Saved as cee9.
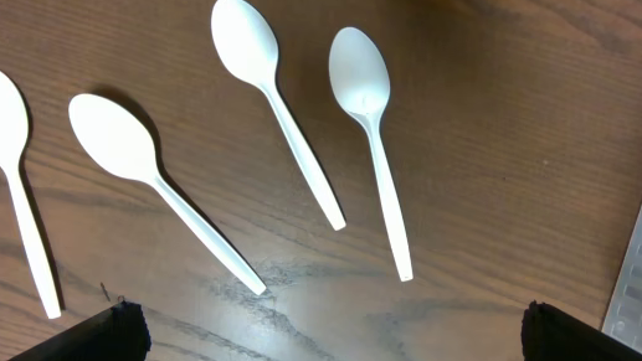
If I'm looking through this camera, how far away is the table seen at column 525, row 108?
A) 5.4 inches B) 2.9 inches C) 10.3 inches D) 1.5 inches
C
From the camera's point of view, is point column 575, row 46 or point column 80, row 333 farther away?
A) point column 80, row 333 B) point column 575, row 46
B
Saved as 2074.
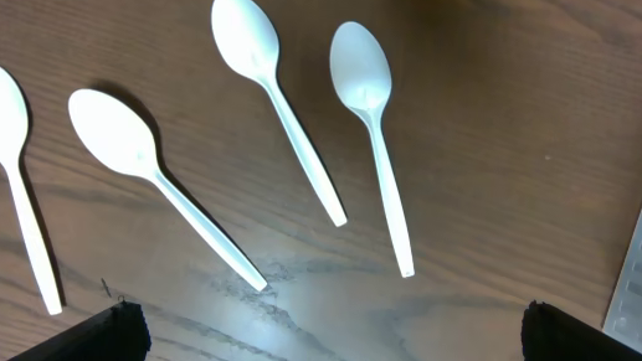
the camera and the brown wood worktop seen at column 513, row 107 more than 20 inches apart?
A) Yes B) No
B
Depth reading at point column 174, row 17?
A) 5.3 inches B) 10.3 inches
B
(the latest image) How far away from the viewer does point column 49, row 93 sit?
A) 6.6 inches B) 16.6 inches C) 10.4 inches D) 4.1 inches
C
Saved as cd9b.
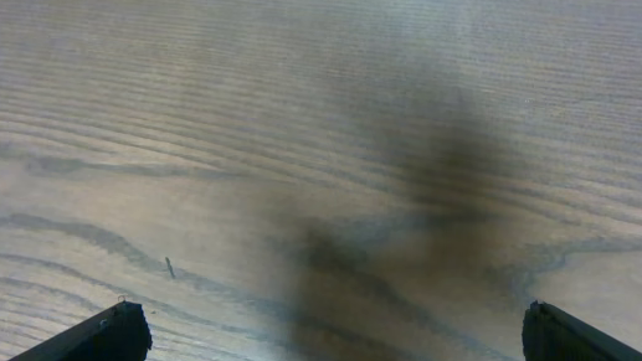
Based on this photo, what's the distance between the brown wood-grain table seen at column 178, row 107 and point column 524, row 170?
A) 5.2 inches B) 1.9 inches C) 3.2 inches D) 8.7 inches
D
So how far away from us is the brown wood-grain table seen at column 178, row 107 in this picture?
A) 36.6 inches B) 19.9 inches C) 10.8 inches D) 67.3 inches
C
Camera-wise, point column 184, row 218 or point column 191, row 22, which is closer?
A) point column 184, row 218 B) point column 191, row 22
A
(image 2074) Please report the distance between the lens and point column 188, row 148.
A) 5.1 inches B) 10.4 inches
B
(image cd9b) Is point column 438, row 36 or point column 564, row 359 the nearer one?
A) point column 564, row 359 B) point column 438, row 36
A
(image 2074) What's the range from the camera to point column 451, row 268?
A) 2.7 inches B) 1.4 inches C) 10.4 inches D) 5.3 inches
C
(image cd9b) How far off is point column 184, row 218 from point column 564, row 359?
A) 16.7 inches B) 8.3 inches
B
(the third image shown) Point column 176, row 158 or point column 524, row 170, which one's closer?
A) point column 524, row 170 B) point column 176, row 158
A
